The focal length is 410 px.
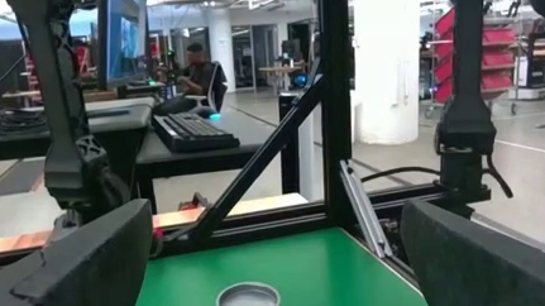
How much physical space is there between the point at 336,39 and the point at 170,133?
20.70 inches

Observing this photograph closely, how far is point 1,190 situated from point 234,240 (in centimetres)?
350.1

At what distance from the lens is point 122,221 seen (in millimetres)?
87

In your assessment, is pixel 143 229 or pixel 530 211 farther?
pixel 530 211

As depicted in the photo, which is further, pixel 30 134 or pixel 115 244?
pixel 30 134

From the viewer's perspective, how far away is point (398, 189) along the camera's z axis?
738mm

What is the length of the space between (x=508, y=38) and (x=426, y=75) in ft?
3.47

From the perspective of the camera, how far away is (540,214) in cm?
262.4

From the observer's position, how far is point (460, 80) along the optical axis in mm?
668

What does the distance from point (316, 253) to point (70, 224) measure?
37.0 cm

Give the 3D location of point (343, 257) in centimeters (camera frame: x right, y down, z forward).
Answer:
(9.2, 13.7, 54.9)

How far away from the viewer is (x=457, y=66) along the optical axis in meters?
0.67

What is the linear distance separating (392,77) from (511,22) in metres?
2.20

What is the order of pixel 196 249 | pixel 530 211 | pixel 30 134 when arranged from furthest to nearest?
pixel 530 211, pixel 30 134, pixel 196 249

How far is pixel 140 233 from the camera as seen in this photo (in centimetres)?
9.4

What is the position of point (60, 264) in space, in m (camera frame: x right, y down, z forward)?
(-0.036, 0.019, 0.066)

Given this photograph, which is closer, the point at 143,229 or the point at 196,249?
the point at 143,229

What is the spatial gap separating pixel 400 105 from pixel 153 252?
382.2 centimetres

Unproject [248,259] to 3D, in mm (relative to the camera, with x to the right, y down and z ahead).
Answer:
(-33, 143, 552)

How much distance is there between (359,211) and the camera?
0.59 meters

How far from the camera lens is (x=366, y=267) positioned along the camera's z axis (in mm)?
523

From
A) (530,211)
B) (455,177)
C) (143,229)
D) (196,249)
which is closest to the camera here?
(143,229)

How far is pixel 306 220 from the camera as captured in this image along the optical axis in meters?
0.63
